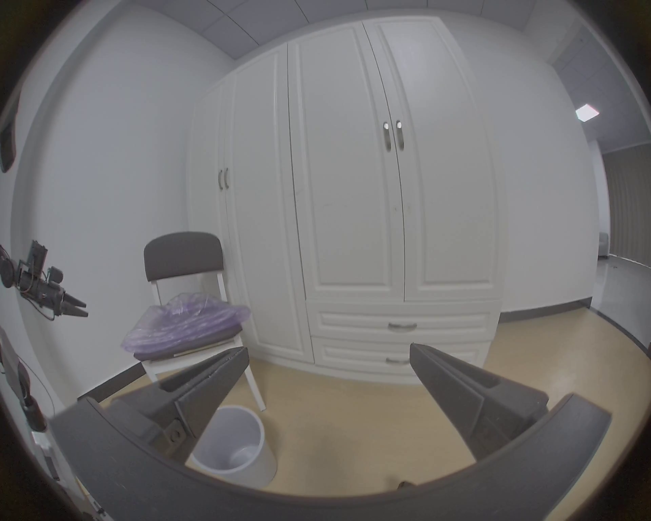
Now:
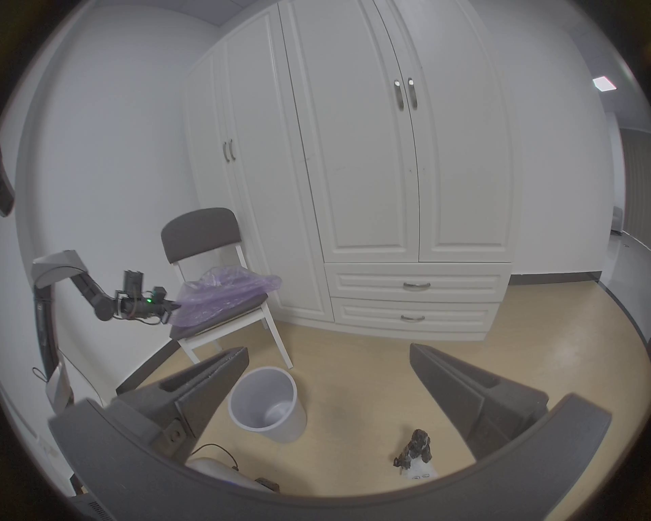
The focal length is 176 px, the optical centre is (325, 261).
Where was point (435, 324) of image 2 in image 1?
hidden
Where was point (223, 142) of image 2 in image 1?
[219, 170]
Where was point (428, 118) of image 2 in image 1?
[414, 158]
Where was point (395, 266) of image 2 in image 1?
[379, 305]
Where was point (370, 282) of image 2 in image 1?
[353, 321]
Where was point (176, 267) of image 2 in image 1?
[153, 287]
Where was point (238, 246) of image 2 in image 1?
[220, 275]
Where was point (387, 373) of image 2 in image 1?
[370, 421]
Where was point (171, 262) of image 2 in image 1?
[149, 280]
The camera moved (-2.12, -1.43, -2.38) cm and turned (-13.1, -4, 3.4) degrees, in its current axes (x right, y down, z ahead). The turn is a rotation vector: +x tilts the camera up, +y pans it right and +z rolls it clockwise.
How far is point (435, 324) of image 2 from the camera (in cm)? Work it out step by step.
In image 1: hidden, so can't triangulate
Depth by eye ≈ 71.4 cm
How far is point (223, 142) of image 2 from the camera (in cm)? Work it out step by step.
In image 1: (219, 170)
Lens distortion: too large to triangulate
Depth by eye ≈ 70.8 cm
